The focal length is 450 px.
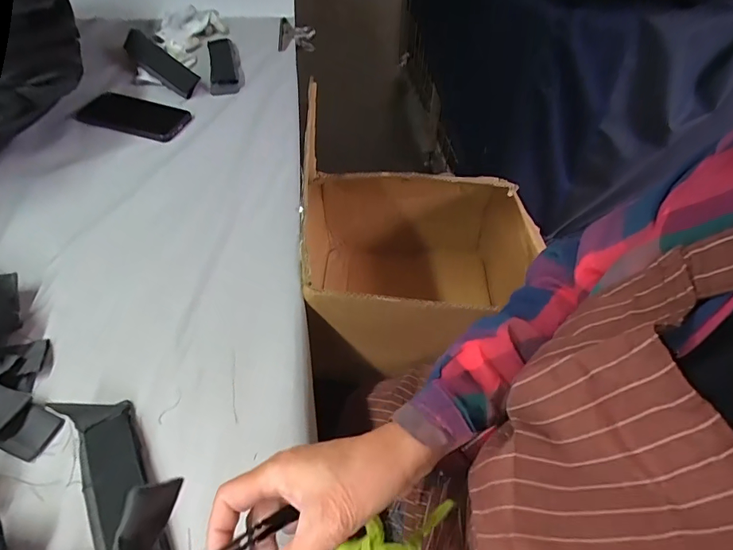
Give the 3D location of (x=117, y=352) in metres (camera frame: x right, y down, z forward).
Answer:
(-0.261, 0.081, 0.467)

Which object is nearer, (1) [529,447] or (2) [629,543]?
(2) [629,543]

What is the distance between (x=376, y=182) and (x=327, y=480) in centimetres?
72.1

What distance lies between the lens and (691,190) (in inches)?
9.08

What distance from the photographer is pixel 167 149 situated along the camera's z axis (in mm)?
666

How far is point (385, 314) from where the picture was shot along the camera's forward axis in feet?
1.63

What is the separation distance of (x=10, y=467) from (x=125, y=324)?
0.16 metres

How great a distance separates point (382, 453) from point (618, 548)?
0.12 m

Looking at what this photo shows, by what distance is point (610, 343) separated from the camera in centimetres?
19.5

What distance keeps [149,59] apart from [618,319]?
83.9 cm

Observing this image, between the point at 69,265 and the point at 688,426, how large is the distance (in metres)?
0.62

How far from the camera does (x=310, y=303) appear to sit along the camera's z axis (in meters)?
0.51

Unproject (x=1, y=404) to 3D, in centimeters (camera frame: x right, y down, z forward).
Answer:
(-33.1, 11.7, 40.5)

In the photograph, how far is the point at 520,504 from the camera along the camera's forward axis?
20.6 cm

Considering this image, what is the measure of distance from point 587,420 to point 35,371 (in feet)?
1.58

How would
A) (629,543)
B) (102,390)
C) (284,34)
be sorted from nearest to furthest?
(629,543), (102,390), (284,34)

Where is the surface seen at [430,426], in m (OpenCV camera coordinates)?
(0.039, 0.093, 0.275)

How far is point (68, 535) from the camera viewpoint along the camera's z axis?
0.36m

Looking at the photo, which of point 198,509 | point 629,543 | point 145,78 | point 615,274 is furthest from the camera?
point 145,78

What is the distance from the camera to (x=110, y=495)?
1.190ft

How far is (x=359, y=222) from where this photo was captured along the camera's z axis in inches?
40.39

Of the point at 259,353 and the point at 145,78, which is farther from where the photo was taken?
the point at 145,78
